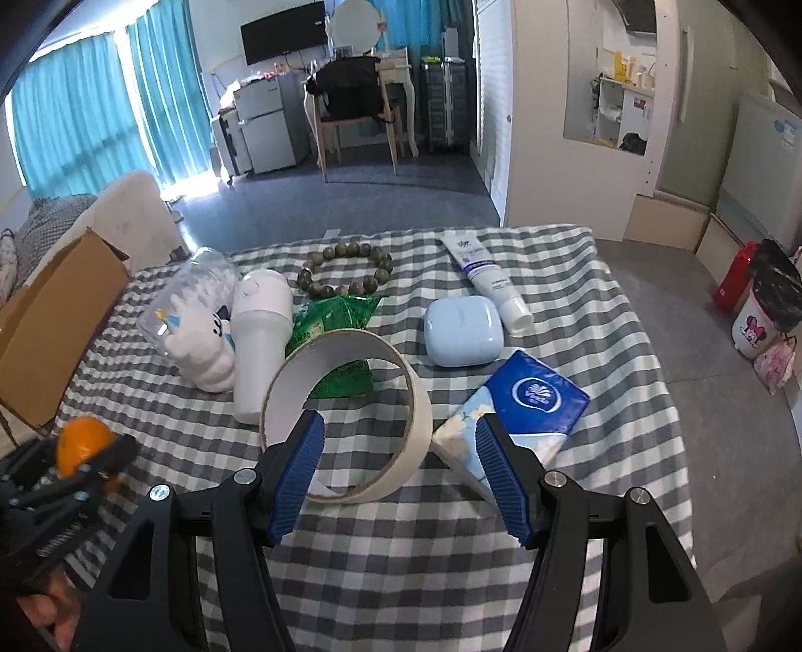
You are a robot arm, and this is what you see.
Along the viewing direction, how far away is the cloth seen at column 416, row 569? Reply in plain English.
114 millimetres.
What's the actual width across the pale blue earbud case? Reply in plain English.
That'd be about 48 millimetres.
